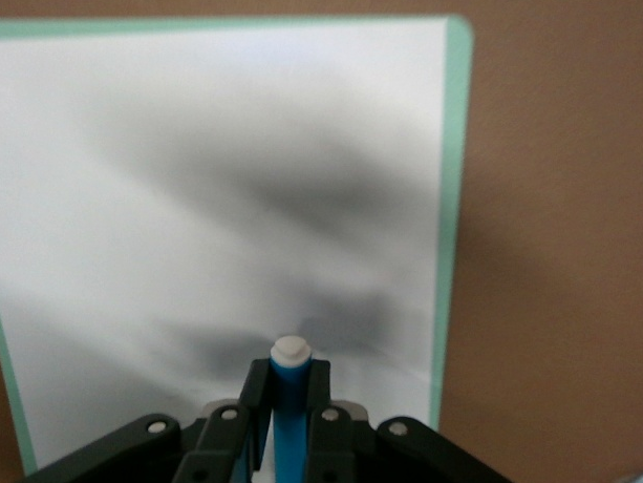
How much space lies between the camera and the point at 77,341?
0.20 meters

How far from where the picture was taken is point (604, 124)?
0.551ft

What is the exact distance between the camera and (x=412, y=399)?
203 millimetres

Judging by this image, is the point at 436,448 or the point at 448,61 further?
the point at 448,61

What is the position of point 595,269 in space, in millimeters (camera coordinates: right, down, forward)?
(125, 13, 184)

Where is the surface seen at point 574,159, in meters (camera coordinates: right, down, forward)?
(0.108, -0.035, 0.172)

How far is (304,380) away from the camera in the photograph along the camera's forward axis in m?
0.15

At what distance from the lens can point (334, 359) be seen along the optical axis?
19.8cm

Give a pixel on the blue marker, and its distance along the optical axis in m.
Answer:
(290, 412), 0.150 m

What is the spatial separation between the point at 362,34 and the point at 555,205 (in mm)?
110

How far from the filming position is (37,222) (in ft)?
0.60

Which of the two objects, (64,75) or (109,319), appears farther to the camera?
(109,319)

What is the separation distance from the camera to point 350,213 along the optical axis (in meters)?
0.18

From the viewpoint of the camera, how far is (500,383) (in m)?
0.20

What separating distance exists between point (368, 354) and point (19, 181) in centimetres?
17.9

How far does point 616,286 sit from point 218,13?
0.21m

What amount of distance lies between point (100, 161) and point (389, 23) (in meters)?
0.14

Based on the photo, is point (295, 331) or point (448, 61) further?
point (295, 331)
